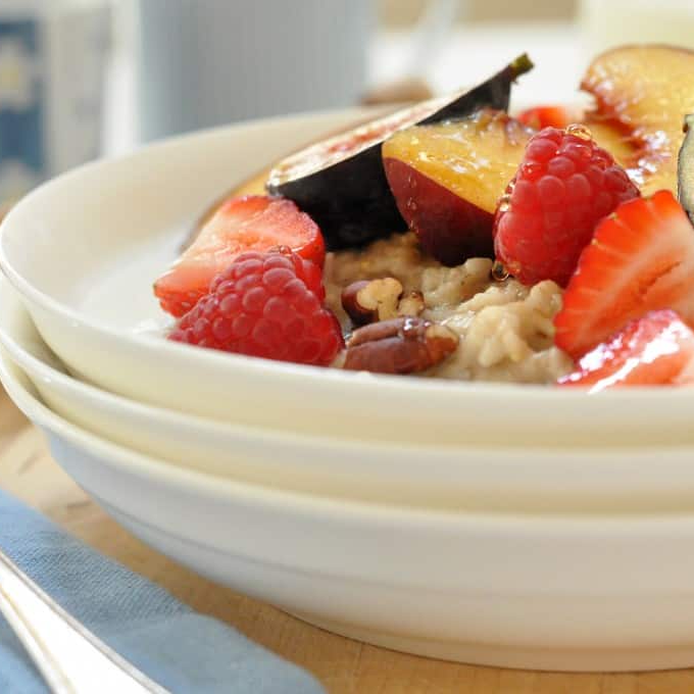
I want to know how far the peach slice at <674, 97> is from the camera. Measure in centimeters. A rough figure will do. Answer: 43
Pixel <239, 498> — depth? Measure in centimeters. A rough figure will do. Answer: 31
depth of the halved fig at <359, 164>
Measure in centimeters. A rough figure will do. Answer: 40
How far off is the sliced strawberry at <646, 278> from whoever took this picture? Measure in centimeters. A rough figure will do. Answer: 33
Would you say the red raspberry at <265, 311> sits under 14 centimeters away from the camera? Write 1 for yes and 0 for no. Answer: 0
What distance separates the pecan half at <399, 346> from the camera? Measure in centimeters. A rough figure will do. Answer: 34
depth of pixel <375, 183>
Measure in centimeters. A rough figure will do. Answer: 40
